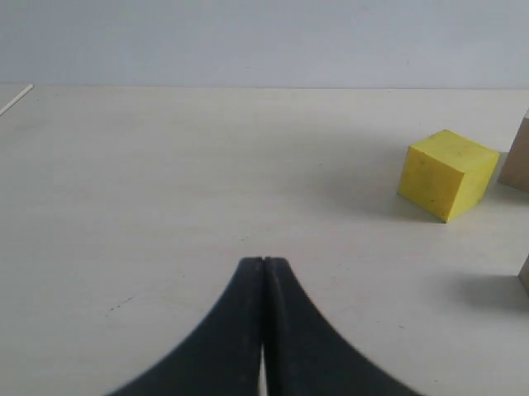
Question: If a tool sits on the right side of the medium bare wood cube near [515, 171] in the camera's view and pushes it sideways, will the medium bare wood cube near [515, 171] move away from the gripper?
Answer: no

Question: Which half of the photo, left or right, would you crop off to get rid of the yellow cube near [449, 169]?
Answer: right

